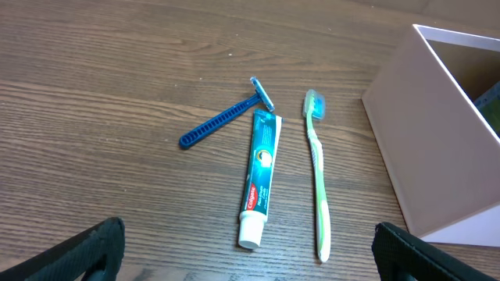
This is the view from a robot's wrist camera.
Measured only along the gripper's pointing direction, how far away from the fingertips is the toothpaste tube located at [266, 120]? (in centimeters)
Close to 17.8 centimeters.
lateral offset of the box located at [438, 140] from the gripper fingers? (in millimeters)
155 millimeters right or so.
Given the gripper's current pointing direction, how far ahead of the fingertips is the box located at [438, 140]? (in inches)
4.6 inches.
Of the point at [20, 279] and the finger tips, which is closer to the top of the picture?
The finger tips are closer to the top edge than the point at [20, 279].
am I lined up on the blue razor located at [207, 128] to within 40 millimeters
No.
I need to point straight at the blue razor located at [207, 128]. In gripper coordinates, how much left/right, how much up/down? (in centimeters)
To center the blue razor located at [207, 128] on the tool axis, the gripper moves 4.4 centimeters left and 2.7 centimeters down.
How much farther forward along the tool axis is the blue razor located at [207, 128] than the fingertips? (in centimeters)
About 16.3 centimeters, forward only.
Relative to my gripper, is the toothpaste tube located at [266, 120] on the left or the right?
Easy: right.
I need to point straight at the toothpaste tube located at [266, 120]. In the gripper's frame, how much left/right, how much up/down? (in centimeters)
Move the gripper 1.6 centimeters right and 2.5 centimeters down.
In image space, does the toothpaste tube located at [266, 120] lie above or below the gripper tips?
The toothpaste tube located at [266, 120] appears above the gripper tips in the image.
